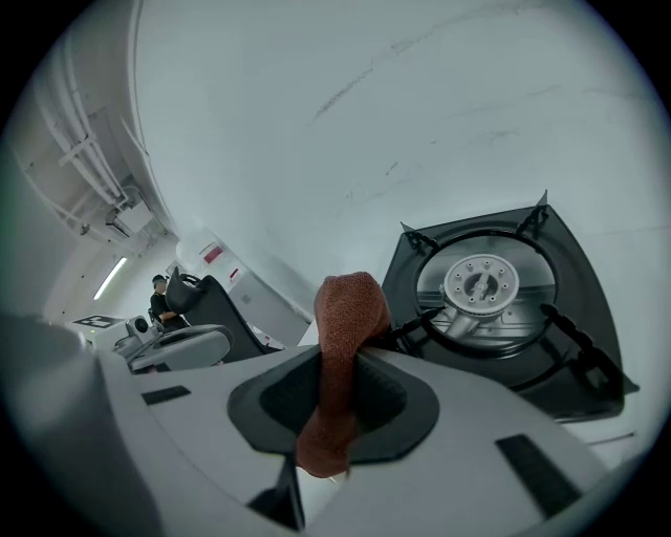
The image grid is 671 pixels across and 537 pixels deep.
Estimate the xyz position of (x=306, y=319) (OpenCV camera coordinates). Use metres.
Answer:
(-0.269, 0.439, 1.331)

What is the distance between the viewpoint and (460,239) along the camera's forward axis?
0.155 m

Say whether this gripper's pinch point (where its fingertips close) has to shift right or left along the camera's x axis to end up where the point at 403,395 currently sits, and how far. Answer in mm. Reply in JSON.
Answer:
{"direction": "right", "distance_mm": 35}

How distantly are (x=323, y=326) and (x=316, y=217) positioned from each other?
0.315 metres

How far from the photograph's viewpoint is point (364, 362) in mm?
80

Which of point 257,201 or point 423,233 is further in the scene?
point 257,201

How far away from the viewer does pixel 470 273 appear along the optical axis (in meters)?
0.128

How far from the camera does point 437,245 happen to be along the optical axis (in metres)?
0.161

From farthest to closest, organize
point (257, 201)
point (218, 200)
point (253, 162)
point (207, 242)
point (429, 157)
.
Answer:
point (207, 242), point (218, 200), point (257, 201), point (253, 162), point (429, 157)

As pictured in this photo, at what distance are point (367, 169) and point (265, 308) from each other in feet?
3.859

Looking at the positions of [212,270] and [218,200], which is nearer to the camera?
[218,200]

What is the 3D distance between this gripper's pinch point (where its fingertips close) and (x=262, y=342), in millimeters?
1252

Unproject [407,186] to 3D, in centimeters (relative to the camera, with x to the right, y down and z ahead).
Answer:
(10.7, -12.7, 21.5)

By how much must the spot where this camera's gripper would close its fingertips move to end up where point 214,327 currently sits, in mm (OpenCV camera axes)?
(-115, 5, 22)

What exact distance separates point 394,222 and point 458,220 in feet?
0.376

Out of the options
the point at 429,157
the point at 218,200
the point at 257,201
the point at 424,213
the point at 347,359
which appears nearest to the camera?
the point at 347,359

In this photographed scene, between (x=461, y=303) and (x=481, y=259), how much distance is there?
55 mm

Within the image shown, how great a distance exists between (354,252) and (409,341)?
29.1cm

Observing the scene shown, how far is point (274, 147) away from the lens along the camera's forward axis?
0.262 meters

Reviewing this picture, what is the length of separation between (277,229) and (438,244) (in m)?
0.461

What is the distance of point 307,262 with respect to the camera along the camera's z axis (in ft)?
1.815

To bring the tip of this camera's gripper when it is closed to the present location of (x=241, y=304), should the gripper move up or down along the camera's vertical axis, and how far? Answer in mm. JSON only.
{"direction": "down", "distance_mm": 203}

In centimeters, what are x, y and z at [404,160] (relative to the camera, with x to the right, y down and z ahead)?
(9.4, -15.3, 18.9)

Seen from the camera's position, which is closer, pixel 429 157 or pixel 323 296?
pixel 323 296

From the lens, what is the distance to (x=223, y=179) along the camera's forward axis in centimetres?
41.8

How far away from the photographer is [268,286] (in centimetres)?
116.0

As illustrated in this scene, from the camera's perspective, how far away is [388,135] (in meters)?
0.173
